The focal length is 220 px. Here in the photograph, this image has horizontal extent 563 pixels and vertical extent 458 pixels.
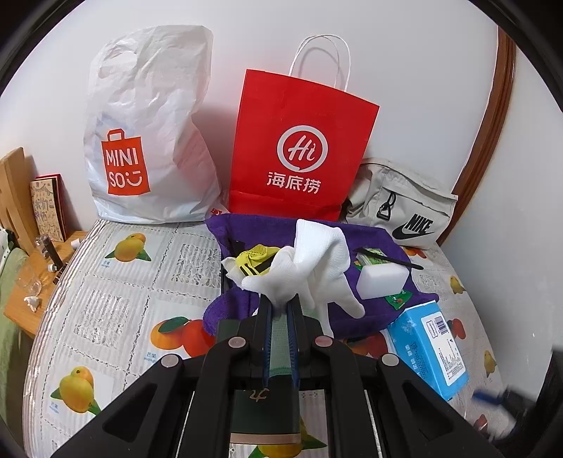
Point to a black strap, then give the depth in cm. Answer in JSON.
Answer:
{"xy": [387, 259], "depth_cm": 34.1}

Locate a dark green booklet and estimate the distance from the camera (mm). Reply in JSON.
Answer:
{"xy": [260, 415], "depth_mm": 135}

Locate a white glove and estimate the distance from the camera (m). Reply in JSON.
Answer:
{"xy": [310, 260], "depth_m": 0.122}

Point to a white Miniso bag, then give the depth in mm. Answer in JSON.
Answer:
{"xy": [147, 140], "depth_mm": 218}

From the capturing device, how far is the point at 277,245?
14.66 inches

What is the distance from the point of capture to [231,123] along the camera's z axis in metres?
0.389

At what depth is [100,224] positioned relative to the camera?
1.014ft

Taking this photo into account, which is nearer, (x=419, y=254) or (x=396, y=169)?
(x=396, y=169)

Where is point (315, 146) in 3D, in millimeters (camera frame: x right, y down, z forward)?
(61, -162, 329)

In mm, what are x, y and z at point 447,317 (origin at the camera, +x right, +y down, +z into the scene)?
(357, 154, 332)

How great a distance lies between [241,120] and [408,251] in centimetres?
47.4

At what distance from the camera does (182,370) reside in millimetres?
63

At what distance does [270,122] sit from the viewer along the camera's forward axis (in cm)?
30.0

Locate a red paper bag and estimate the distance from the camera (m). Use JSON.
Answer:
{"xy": [299, 148], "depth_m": 0.331}

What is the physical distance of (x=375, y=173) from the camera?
0.393m

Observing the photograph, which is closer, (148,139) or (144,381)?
(144,381)

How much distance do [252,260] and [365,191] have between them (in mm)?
294

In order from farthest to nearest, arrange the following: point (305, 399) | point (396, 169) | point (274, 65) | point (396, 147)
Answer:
1. point (396, 147)
2. point (396, 169)
3. point (274, 65)
4. point (305, 399)

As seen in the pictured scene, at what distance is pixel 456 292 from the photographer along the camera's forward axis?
40.3cm

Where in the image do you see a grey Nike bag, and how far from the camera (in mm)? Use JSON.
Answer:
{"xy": [404, 208], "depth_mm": 411}

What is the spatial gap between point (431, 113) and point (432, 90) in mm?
69

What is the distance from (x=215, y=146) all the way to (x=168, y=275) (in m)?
0.291

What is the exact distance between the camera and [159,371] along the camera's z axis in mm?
57
